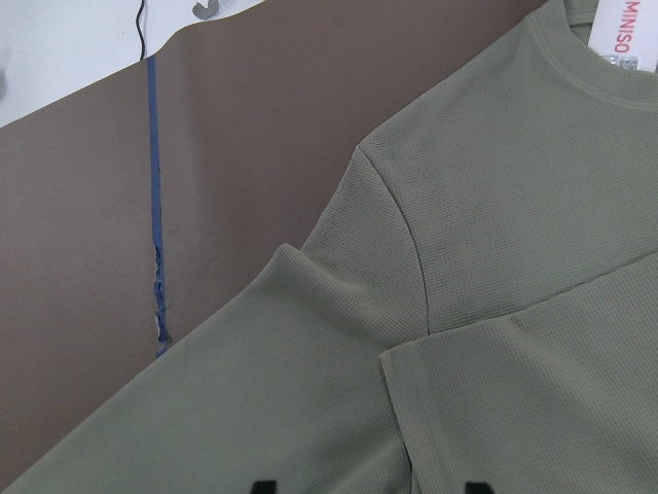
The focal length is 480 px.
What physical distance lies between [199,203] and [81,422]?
0.196 m

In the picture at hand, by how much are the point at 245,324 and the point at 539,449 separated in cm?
20.3

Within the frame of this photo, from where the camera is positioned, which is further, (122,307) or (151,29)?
(151,29)

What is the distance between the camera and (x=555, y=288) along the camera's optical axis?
27.4cm

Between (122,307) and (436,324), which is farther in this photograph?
(122,307)

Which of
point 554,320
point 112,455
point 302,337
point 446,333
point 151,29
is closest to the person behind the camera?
point 554,320

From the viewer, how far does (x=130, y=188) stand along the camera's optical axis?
1.396 ft

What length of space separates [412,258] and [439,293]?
0.095 ft

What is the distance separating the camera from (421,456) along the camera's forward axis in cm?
27.7

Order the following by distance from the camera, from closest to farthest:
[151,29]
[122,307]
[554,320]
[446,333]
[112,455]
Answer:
[554,320] → [446,333] → [112,455] → [122,307] → [151,29]

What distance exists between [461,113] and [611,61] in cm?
9.5

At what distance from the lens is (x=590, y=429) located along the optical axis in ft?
0.810

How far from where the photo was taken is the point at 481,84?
1.069ft

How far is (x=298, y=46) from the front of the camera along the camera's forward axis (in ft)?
1.299

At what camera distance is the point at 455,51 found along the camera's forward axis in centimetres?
34.0

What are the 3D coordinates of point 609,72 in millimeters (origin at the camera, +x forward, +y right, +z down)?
(296, 174, -108)

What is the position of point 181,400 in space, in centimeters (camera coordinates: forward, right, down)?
(34.6, -10.8, 11.3)

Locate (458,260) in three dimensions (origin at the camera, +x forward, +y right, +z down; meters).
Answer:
(0.300, 0.081, 0.010)

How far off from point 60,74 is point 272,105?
47.3cm

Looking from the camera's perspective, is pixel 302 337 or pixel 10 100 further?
pixel 10 100

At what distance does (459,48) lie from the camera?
340 mm

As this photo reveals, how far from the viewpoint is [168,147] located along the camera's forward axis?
1.382ft

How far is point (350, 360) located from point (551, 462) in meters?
0.126
